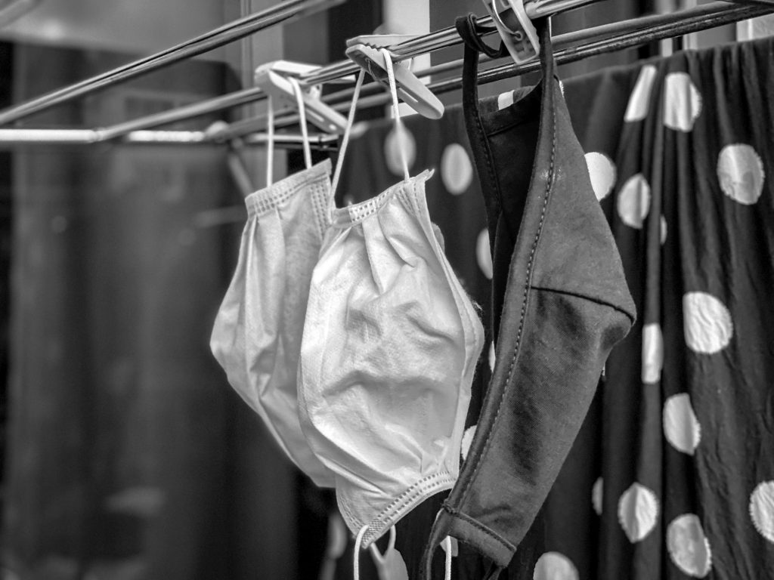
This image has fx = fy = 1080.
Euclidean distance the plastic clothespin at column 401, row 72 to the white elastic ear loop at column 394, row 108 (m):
0.037
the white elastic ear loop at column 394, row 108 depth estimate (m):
0.550
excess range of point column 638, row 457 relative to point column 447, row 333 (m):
0.098
